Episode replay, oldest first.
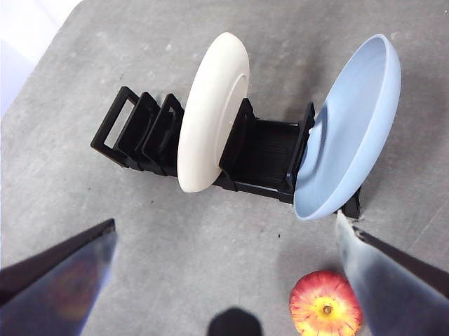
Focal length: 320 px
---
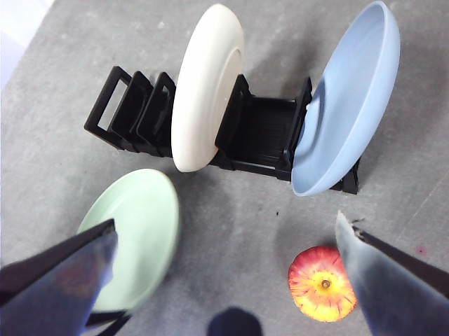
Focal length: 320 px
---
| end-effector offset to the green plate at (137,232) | 13 centimetres to the left, then 18 centimetres down, then 27 centimetres forward |
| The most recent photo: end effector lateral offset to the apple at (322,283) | 9 centimetres to the right |
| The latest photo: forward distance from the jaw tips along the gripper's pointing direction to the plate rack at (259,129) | 33 centimetres |
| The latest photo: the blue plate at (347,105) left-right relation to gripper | right |
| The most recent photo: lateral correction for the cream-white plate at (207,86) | 2 centimetres to the left |
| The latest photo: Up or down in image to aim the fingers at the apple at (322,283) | down |
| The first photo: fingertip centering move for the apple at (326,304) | 9 centimetres to the right, then 16 centimetres down |
